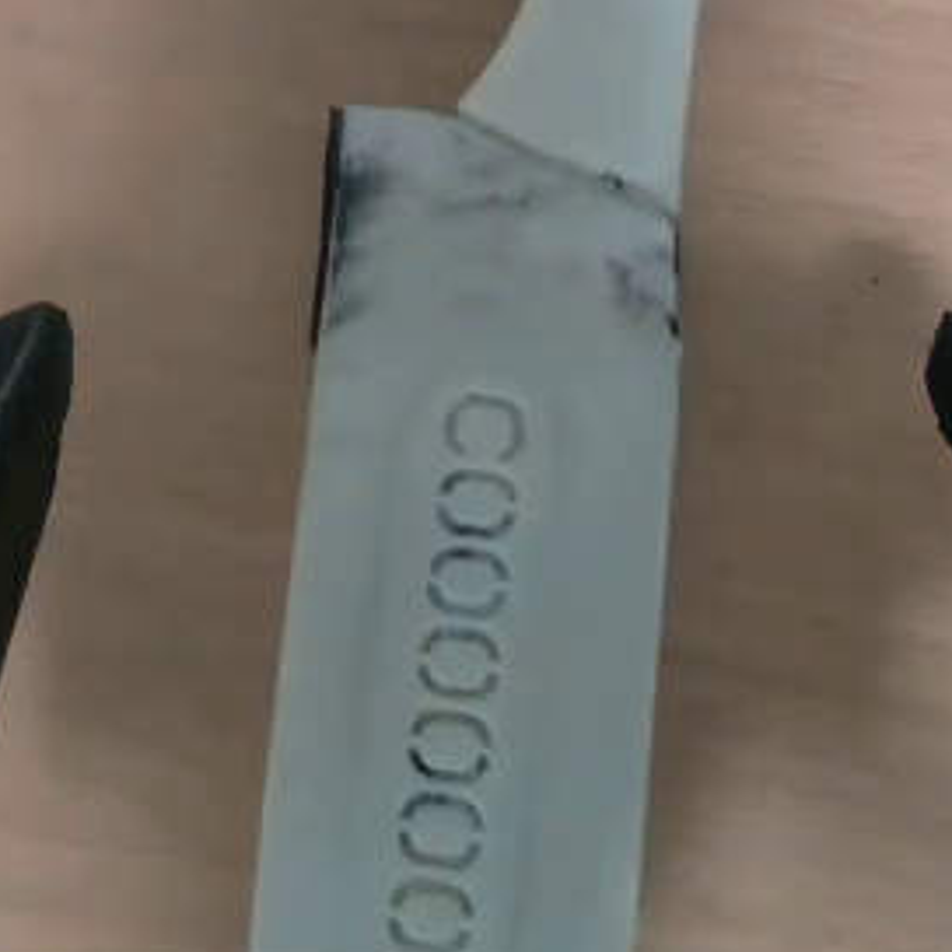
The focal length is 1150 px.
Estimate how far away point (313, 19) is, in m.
0.153
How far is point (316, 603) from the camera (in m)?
0.122
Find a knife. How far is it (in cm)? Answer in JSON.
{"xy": [495, 372], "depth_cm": 12.3}
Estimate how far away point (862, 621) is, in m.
0.132
